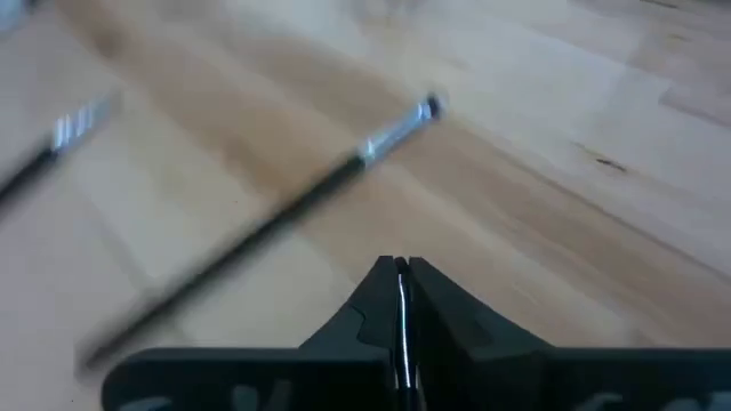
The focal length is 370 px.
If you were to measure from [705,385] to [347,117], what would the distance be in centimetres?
14.1

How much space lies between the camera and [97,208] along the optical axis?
0.431 feet

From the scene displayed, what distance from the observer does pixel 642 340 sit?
0.10 metres

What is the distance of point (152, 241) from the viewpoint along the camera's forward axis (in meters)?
0.12

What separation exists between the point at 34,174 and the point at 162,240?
66mm

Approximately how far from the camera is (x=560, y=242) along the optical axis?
12.3cm

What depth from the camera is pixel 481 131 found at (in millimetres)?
153

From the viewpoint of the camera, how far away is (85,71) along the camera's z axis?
180 millimetres

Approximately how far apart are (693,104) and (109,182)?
0.810 ft

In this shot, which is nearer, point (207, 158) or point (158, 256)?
point (158, 256)

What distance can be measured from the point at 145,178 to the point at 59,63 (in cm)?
10.4

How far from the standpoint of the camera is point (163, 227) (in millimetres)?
127

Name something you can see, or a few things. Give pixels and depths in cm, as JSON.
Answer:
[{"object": "brush", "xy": [342, 171], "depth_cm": 14.1}]

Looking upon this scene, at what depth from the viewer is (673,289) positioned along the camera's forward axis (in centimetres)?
11.3

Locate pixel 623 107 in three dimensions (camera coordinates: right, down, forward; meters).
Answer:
(0.113, -0.044, 0.162)

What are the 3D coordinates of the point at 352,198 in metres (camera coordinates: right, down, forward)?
(-0.005, -0.003, 0.134)

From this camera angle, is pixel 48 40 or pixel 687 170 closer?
pixel 687 170

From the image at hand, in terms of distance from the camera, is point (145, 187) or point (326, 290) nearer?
point (326, 290)
